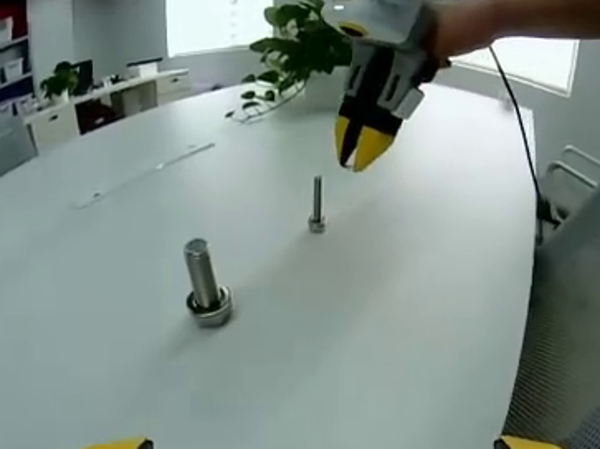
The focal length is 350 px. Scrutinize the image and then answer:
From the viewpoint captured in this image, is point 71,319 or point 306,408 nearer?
point 306,408

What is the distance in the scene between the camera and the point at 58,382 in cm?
19.7

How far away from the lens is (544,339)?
0.235 meters

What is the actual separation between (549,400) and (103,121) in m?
3.352

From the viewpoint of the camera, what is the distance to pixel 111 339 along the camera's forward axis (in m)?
0.238

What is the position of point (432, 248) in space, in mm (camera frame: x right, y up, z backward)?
(136, -21, -345)

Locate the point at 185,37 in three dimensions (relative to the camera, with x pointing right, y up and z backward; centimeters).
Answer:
(-117.5, 201.8, -317.2)

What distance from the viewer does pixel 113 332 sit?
244mm

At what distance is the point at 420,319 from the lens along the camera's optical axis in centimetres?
25.5

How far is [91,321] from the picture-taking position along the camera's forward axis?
255mm

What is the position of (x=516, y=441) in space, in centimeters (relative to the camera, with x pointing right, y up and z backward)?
(7.4, -6.9, -8.4)

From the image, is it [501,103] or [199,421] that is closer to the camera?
[199,421]

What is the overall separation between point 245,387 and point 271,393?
18 millimetres

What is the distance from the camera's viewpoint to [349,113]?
12.89 inches

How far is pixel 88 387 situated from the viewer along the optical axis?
19.7cm

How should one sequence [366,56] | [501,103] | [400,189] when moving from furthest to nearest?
[501,103], [400,189], [366,56]

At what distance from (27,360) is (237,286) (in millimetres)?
202

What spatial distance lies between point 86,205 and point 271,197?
288 mm

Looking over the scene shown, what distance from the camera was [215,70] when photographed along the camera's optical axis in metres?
3.162

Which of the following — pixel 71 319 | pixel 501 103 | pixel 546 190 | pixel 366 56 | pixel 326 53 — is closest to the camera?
pixel 71 319

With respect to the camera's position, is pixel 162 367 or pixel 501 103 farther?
pixel 501 103

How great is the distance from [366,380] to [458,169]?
471mm

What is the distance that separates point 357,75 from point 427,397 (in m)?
0.284
